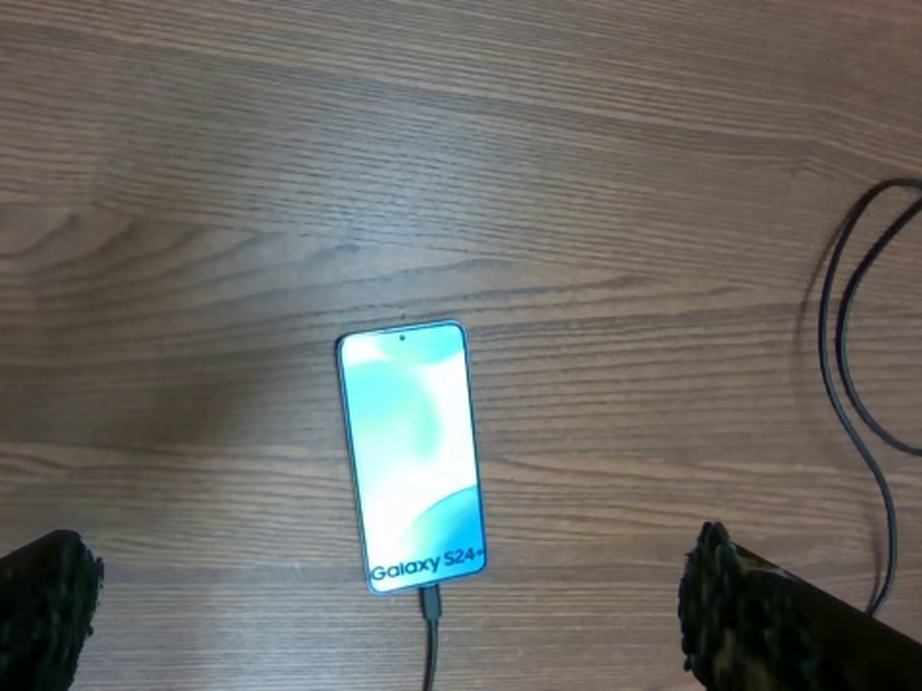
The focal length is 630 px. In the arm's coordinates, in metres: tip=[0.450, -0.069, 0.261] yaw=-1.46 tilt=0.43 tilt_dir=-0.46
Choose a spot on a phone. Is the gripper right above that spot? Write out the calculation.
Phone: at (402, 363)
Going straight down, the gripper lands at: (280, 362)
Error right in the picture ≈ 0.068 m
Error up in the picture ≈ -0.001 m
Picture right, in the arm's axes = (cos(yaw), sin(yaw)) = (cos(-1.46), sin(-1.46)) = (0.111, -0.994)
Picture up, in the arm's axes = (-sin(yaw), cos(yaw)) = (0.994, 0.111)
Move = error right × picture right + error up × picture up = 0.068 × (0.111, -0.994) + (-0.001) × (0.994, 0.111) = (0.007, -0.068) m
Goal = tip + move = (0.450, -0.069) + (0.007, -0.068) = (0.457, -0.137) m
Length of the move = √(0.007² + (-0.068)²) = 0.068 m
Lined up (within 0.02 m)? 0.068 ≥ 0.02, so no
